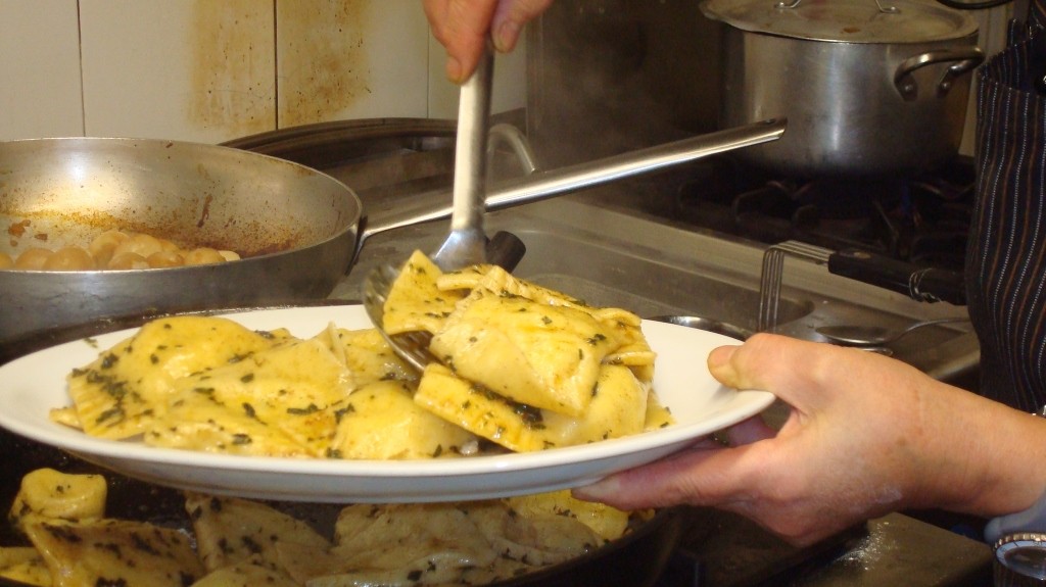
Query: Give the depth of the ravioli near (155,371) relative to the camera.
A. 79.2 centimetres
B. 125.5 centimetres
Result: A.
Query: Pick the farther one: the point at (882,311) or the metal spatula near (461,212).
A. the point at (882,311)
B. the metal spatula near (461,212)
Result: A.
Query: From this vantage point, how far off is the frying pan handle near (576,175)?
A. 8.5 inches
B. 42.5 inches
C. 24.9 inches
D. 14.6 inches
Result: B.
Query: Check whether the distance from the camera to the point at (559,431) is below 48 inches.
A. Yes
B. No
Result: A.
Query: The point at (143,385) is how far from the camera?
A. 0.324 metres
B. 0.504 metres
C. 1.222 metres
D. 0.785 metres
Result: D.
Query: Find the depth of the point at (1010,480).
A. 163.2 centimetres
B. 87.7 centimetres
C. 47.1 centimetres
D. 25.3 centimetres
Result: B.
